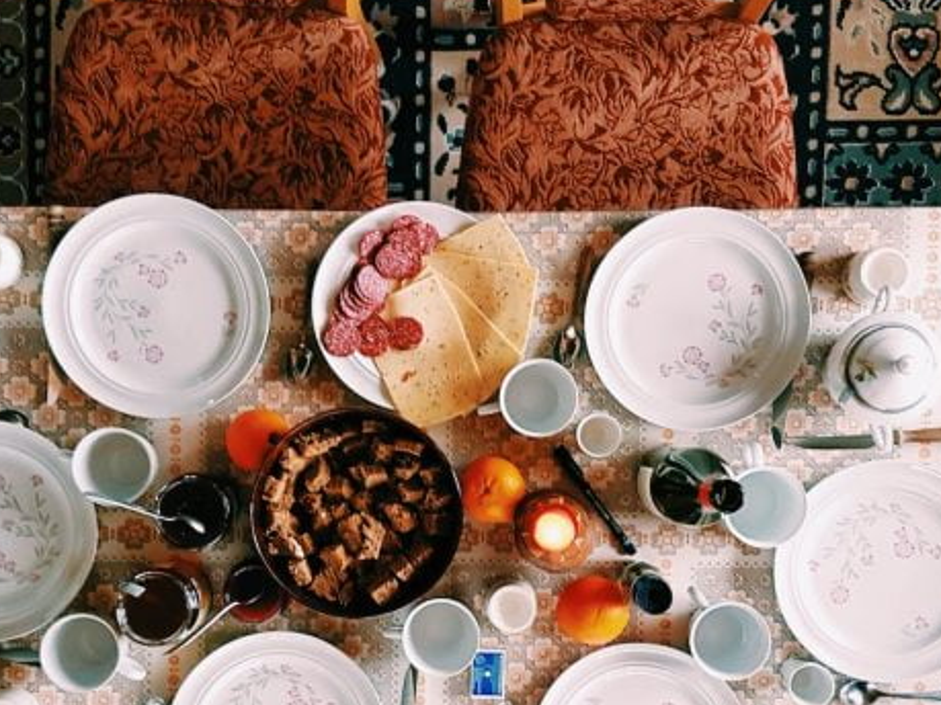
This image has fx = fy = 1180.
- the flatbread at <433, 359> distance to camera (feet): 4
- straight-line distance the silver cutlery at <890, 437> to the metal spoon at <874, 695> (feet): 1
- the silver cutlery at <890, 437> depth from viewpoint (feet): 4
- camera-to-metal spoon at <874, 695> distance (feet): 4
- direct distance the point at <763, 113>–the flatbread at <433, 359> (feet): 2
